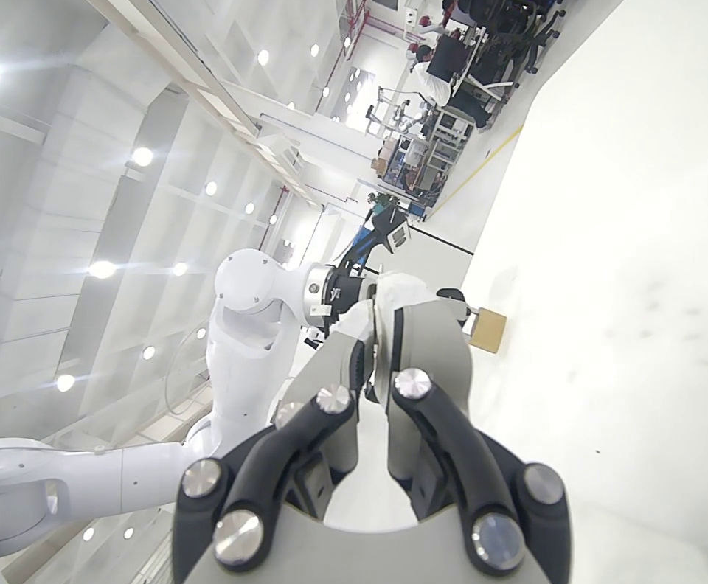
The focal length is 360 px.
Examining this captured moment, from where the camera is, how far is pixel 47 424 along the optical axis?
3.727 m

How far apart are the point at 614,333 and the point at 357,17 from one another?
7.698m

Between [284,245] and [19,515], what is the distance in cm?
630.8

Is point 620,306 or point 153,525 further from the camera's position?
point 153,525

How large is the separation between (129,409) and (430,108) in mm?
6420

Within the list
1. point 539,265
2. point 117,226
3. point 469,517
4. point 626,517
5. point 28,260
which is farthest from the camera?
point 117,226

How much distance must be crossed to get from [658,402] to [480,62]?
5.220 m

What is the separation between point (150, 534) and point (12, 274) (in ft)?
12.483

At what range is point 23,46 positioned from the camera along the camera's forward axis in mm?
2299

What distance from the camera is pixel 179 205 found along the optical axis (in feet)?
14.638

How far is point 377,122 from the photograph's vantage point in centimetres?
613.0

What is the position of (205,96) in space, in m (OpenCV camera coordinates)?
(-1.620, -2.137, 3.839)

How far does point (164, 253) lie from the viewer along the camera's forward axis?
453.1 centimetres

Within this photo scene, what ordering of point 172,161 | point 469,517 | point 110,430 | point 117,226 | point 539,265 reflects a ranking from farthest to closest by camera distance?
point 110,430 > point 172,161 > point 117,226 > point 539,265 > point 469,517

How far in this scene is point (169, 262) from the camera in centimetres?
467.2

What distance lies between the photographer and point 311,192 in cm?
624.5

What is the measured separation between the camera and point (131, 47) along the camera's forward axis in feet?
9.835

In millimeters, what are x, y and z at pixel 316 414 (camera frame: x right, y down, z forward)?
(-9, 28, 81)

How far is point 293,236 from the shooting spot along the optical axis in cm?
649.6

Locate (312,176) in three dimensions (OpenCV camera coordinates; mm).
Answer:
(-700, -1982, 6139)

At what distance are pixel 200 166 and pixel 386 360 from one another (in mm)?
5168

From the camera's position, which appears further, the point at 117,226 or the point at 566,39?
the point at 117,226

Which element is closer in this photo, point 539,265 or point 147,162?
point 539,265
